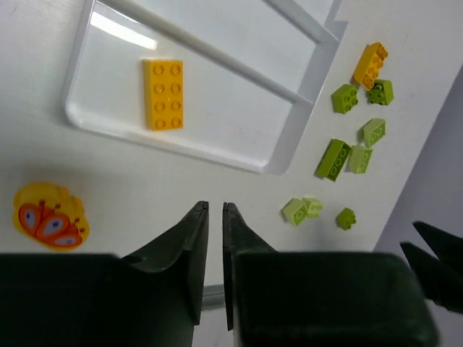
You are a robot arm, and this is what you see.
Query: If you faced the camera, which of your ears, right or left, would be nearer to the pale green square brick at [359, 160]?
Result: left
Query: Which side of the pale green square brick at [359, 160] is its near side to the gripper, left or right, as the camera sees it?
Result: left
